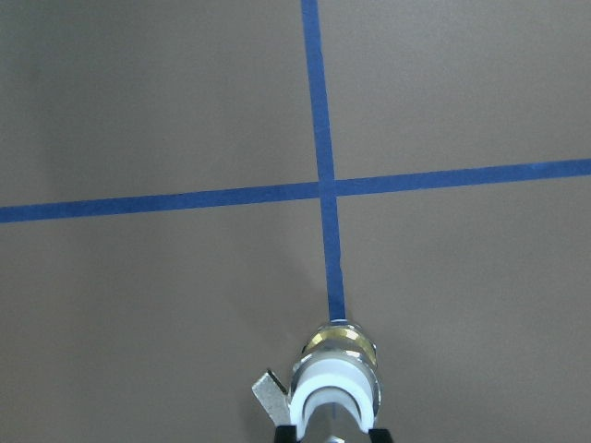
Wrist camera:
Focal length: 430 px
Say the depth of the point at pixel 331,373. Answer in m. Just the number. 0.189
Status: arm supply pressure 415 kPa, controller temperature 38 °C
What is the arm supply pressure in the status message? The arm supply pressure is 415 kPa.
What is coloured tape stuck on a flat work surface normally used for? Marking out areas or positions
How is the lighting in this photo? The lighting is fairly dim and soft, with the lower part of the surface looking darker.
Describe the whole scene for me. A plain grey-brown surface is crossed by two blue lines that meet near the middle. At the bottom of the photo is a rounded white object with a shiny, brassy part behind it, and a small flat grey piece sticks out to its left.
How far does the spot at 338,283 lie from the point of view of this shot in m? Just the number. 0.260
